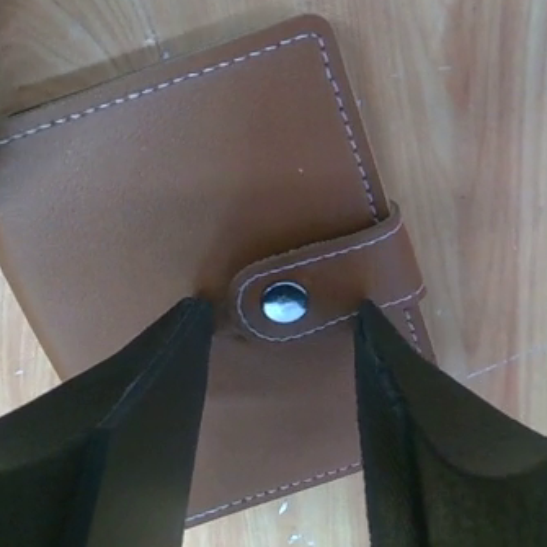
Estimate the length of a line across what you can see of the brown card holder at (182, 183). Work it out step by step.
Actual size ≈ 8.3 cm
Edges: (43, 344), (398, 212)
Apparent size = √((398 - 43)² + (344 - 212)²) = 379 px
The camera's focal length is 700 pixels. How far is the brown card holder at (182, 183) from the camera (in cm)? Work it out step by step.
Distance = focal length · actual size / apparent size = 700 · 8.3 / 379 = 15.3 cm
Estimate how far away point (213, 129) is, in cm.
13.9
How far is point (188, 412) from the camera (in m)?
0.116
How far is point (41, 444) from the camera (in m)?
0.071
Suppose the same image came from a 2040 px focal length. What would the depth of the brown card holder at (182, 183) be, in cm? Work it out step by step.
Distance = focal length · actual size / apparent size = 2040 · 8.3 / 379 = 44.7 cm
